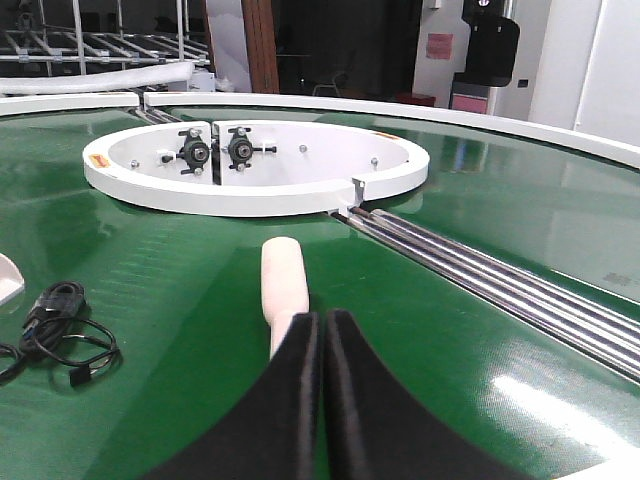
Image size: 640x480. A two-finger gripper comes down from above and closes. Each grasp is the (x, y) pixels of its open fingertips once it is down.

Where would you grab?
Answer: [[2, 351], [101, 321]]

